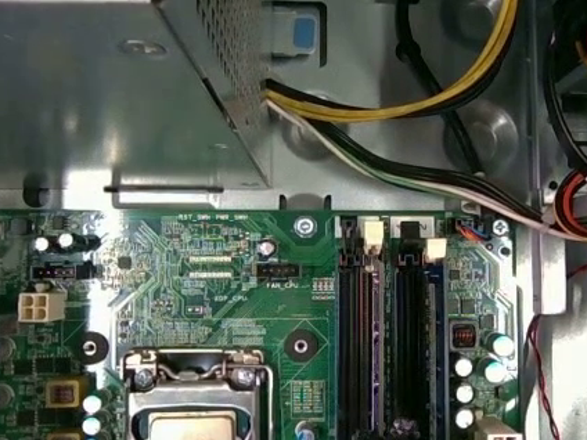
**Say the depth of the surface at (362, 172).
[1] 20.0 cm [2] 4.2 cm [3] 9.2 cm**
[1] 20.0 cm

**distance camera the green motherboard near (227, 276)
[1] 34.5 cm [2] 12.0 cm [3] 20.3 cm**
[3] 20.3 cm

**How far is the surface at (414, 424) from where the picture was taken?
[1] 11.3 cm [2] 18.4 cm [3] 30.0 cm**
[2] 18.4 cm

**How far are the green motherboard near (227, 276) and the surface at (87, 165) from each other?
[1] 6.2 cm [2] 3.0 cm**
[1] 6.2 cm

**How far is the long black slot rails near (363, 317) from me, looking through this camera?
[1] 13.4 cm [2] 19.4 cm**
[2] 19.4 cm

